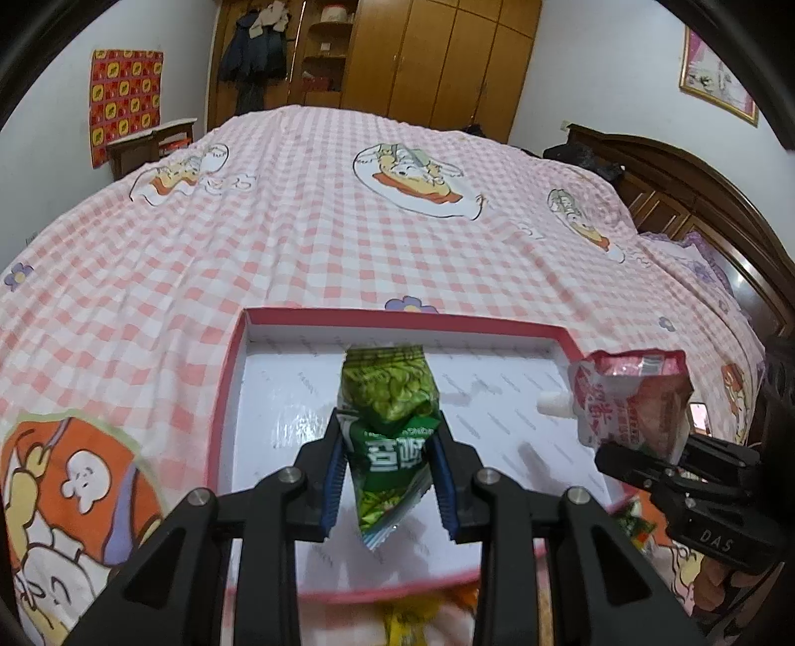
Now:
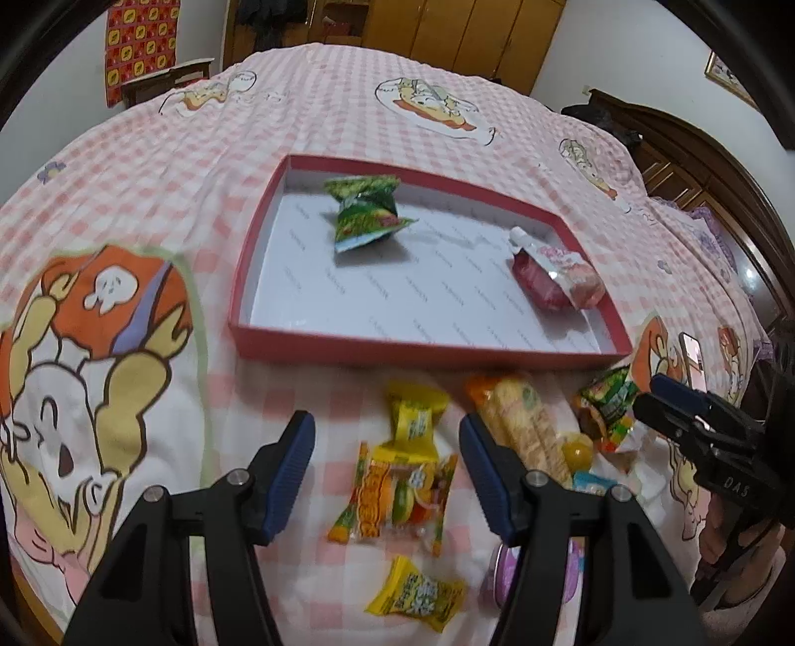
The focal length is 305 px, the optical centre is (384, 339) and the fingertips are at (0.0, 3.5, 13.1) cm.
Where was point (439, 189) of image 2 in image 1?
[428, 328]
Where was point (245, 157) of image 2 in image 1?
[204, 293]
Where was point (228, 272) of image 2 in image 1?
[197, 480]
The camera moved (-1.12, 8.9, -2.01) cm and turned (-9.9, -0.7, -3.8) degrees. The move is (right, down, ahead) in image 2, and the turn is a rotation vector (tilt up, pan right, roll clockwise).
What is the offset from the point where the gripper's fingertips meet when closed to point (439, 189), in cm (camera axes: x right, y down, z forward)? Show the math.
Match in image 1: (428, 328)
Lens distortion: too large to triangulate
Depth by eye ≈ 24.7 cm
Right of the camera ≈ 4.9 cm
Down from the camera ≈ -13.5 cm
Offset = (right, down, depth) - fingertips = (4.9, -13.5, 24.7) - (0.0, 3.5, 13.1) = (4.9, -17.0, 11.6) cm
Would the fingertips close on that exact spot? no
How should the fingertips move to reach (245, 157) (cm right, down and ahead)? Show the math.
Match in image 1: (204, 293)
Lens distortion: too large to triangulate
Depth by eye ≈ 23.3 cm
Right of the camera ≈ -13.4 cm
Down from the camera ≈ -17.6 cm
Offset = (right, down, depth) - fingertips = (-13.4, -17.6, 23.3) - (0.0, 3.5, 13.1) = (-13.4, -21.1, 10.2) cm
Would the fingertips close on that exact spot? no
